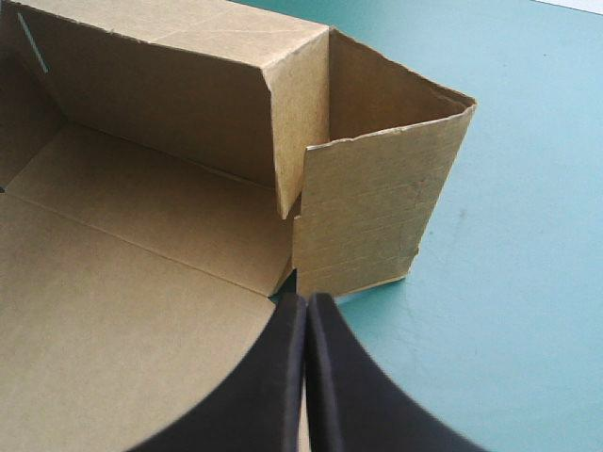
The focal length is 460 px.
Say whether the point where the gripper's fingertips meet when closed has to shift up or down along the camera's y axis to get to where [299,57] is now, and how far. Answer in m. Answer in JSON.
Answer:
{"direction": "up", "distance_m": 0.136}

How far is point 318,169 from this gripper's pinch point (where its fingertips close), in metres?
0.149

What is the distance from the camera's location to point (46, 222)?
0.422 m

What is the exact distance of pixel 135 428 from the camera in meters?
0.330

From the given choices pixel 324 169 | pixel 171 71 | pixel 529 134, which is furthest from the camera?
pixel 529 134

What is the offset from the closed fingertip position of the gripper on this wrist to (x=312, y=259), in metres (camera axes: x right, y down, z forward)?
(0.007, 0.007, 0.208)

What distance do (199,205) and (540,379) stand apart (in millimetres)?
312

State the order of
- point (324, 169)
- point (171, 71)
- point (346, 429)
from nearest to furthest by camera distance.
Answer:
1. point (346, 429)
2. point (324, 169)
3. point (171, 71)

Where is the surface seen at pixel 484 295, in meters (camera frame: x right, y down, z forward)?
(0.151, 0.075, 0.385)

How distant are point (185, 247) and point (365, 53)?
0.722ft

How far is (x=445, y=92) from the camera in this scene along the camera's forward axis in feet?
0.985

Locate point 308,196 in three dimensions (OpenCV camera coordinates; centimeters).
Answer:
(0.5, -0.5, 27.7)

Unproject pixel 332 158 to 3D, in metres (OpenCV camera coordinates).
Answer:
(0.018, -0.025, 0.258)

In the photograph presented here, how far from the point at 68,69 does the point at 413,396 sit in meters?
0.388

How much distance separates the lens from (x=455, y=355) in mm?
359

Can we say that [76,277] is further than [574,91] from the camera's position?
No

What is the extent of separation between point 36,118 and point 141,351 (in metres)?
0.254

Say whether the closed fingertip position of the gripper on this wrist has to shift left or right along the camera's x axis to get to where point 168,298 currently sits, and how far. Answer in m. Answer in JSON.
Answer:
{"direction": "left", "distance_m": 0.110}

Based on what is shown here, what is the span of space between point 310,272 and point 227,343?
88 millimetres

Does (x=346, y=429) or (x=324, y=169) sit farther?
(x=324, y=169)

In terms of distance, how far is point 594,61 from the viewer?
1.773 feet

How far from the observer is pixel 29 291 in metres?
0.386

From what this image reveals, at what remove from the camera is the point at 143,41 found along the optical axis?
1.066 ft

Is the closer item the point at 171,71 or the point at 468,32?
the point at 171,71

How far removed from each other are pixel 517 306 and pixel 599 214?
0.130 meters

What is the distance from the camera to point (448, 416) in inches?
13.19

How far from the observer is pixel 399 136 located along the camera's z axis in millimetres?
260
